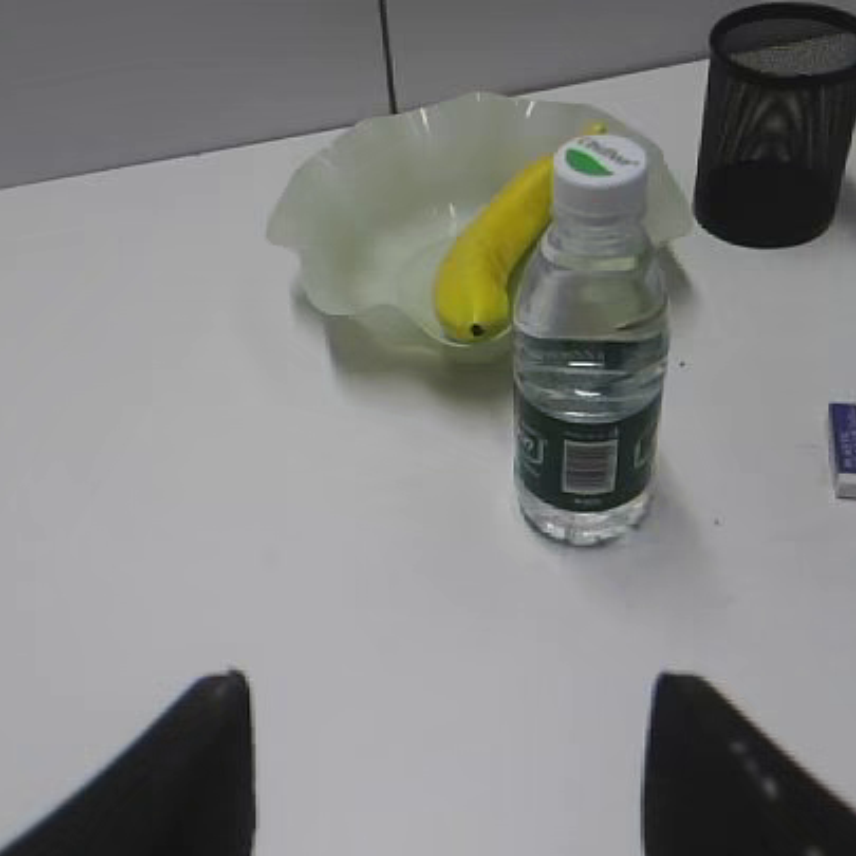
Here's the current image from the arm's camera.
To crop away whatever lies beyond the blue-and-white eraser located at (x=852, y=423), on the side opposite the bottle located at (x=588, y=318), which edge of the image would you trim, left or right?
right
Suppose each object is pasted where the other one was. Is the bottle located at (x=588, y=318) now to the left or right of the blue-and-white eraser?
right
